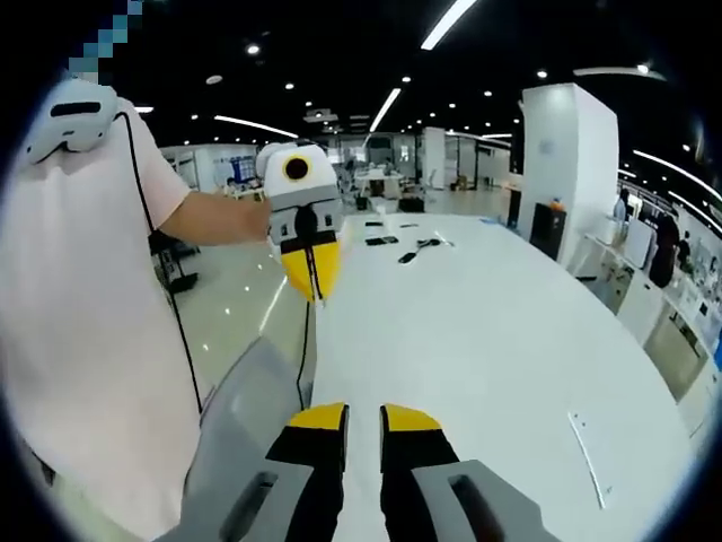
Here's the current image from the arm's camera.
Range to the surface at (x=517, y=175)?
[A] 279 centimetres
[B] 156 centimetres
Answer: A
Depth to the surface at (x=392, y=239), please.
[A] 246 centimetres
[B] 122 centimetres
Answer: B
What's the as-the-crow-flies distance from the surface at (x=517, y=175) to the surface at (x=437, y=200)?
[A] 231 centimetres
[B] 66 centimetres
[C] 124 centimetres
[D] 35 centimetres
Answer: A
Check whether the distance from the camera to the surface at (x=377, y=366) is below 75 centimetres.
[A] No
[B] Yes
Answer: B
